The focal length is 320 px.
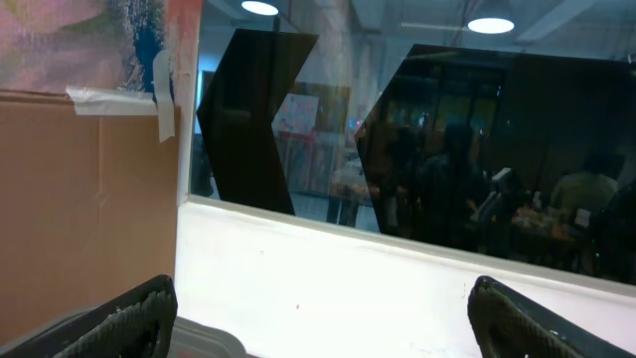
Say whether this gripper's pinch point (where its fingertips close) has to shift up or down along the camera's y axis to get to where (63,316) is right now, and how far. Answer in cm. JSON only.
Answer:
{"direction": "down", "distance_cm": 17.6}

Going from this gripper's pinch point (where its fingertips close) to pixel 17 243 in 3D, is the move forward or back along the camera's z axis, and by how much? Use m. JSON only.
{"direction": "forward", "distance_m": 0.377}

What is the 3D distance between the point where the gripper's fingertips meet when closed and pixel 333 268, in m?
0.685

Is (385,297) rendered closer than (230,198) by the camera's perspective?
Yes

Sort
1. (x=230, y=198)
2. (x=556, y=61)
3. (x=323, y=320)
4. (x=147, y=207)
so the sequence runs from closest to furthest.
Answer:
(x=556, y=61) < (x=147, y=207) < (x=323, y=320) < (x=230, y=198)

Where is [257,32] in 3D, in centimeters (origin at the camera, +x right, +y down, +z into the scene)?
(-14.7, -34.9, 76.2)

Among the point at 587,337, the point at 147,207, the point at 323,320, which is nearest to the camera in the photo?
the point at 587,337

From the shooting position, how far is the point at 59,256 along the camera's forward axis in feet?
1.758

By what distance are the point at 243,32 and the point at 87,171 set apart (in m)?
0.457

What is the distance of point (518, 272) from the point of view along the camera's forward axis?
2.199 feet

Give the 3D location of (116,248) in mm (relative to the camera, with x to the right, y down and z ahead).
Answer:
(-415, 140, 654)

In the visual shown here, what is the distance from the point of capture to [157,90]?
0.695 m

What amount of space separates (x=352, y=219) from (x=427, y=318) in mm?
277

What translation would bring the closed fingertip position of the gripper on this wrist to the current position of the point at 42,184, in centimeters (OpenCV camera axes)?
(-42.7, -2.6, 39.6)

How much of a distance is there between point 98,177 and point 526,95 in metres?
0.839

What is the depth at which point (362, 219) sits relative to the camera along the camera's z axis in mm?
759

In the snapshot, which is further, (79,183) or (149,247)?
(149,247)

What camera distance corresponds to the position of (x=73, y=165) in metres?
0.535

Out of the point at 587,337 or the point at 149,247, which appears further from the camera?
the point at 149,247

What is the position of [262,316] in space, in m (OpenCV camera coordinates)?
(-0.145, 0.349, 0.818)

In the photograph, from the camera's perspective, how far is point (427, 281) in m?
0.708

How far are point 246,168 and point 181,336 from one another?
0.420m

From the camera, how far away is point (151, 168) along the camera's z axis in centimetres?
71.4

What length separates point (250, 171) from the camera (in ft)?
2.669

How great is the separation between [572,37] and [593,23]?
0.126 ft

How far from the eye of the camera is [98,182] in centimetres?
58.8

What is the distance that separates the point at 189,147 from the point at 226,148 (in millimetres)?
95
